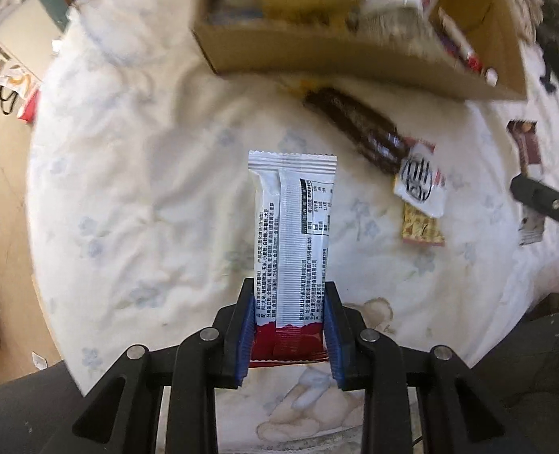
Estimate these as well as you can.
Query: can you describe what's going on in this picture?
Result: a black two-fingered gripper is reaching over a table covered with a pale, floral-patterned cloth, with a white and red wrapped bar at its fingertips. a few other small wrapped items lie nearby, and an open cardboard box with more things in it sits at the top. another dark gripper seems to be holding a wrapped bar over at the right edge.
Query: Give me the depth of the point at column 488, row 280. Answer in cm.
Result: ~17.7 centimeters
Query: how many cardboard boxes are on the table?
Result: there's one cardboard box.
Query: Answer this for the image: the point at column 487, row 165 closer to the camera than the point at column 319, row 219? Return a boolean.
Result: false
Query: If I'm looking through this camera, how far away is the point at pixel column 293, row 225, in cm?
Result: ~10.1 centimeters
